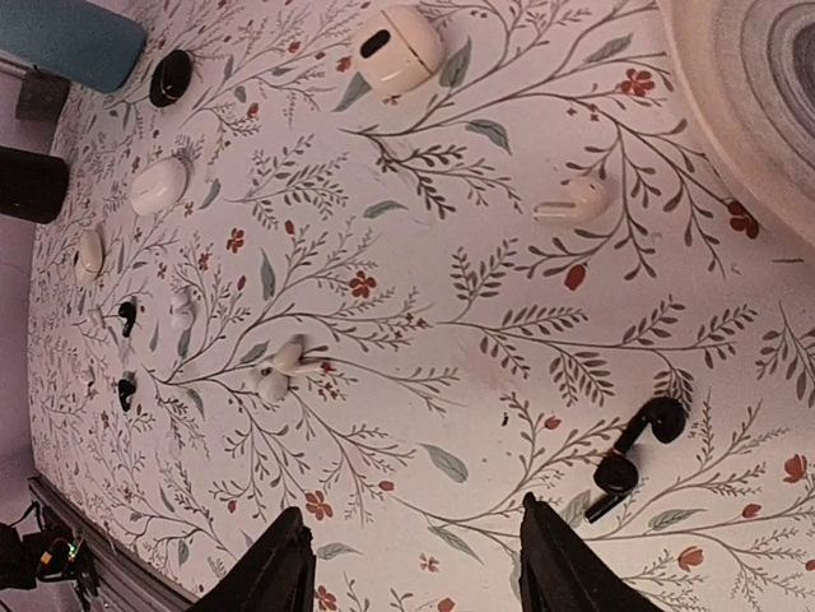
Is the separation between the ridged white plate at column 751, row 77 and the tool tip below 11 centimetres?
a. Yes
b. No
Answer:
b. No
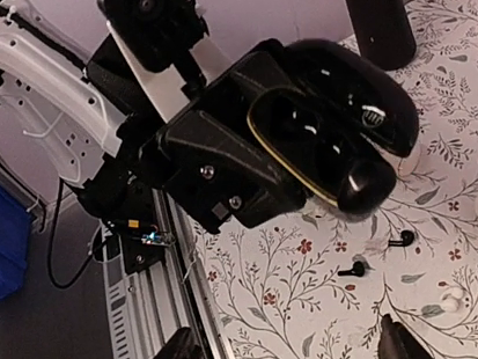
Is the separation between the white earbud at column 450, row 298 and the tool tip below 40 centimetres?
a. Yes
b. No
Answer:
a. Yes
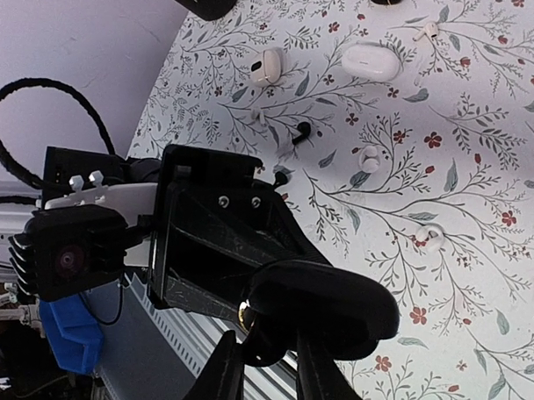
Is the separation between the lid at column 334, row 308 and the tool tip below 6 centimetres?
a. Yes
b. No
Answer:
a. Yes
